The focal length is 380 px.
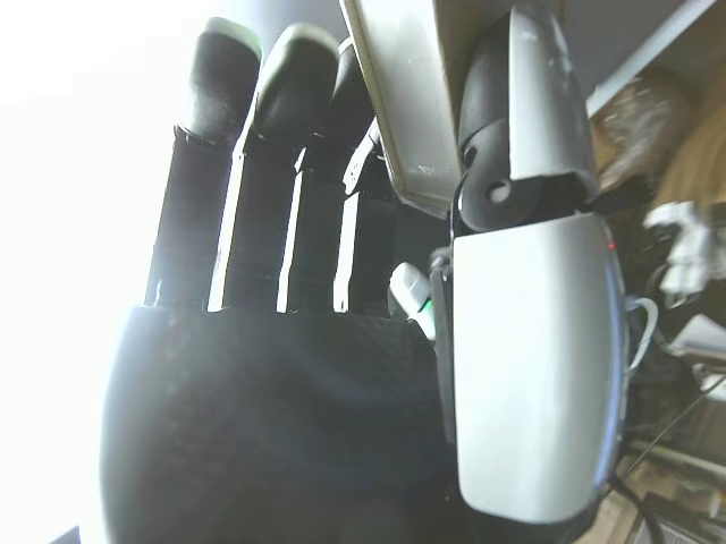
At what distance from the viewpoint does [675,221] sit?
766 millimetres

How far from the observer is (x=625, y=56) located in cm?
53.1

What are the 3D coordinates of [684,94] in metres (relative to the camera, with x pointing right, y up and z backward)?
(0.770, 0.509, -0.906)

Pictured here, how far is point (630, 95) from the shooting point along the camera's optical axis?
3.039 ft

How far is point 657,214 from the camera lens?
79.5 cm

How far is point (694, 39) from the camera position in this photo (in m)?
0.849

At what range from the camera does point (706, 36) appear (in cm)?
83.7

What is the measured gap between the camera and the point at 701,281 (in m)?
0.790

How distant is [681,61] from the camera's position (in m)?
0.899

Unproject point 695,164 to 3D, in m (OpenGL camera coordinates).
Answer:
(0.669, 0.280, -0.764)

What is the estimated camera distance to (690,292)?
0.811 m
